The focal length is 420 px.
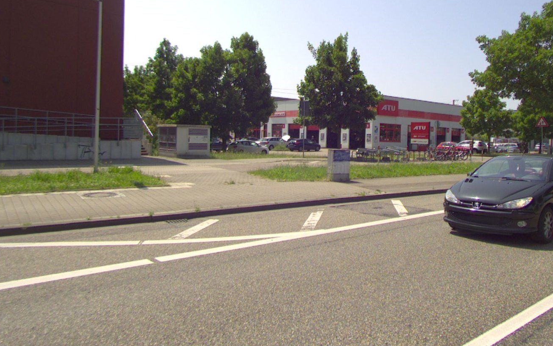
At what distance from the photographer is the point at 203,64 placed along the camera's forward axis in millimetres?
31038

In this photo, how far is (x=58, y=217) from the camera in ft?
26.2

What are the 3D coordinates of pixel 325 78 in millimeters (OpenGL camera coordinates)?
(3322, 6138, -27793)

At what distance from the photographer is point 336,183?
45.3 ft

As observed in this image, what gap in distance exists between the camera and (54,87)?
22257 millimetres

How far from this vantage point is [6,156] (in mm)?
18579

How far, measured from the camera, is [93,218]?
8.03 m

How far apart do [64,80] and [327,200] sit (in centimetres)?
1777

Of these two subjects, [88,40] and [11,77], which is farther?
[88,40]

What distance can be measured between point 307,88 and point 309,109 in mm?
2129

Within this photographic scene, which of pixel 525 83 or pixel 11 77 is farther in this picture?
pixel 525 83

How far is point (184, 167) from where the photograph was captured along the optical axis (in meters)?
18.2

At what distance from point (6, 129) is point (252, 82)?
16.1 meters

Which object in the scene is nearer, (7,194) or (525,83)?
(7,194)

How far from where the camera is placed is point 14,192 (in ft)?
33.3

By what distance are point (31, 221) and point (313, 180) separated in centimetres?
859

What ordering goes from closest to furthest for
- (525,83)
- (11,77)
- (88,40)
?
1. (11,77)
2. (88,40)
3. (525,83)

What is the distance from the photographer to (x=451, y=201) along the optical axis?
7.17m

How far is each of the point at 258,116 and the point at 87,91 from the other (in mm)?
12210

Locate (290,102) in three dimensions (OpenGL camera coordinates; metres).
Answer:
(2.26, 10.78, -65.80)

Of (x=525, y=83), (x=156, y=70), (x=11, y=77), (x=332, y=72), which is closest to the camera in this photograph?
(x=11, y=77)

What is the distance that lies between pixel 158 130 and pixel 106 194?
51.2ft

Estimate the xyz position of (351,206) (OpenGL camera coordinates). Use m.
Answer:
(1.88, -0.80, -10.36)
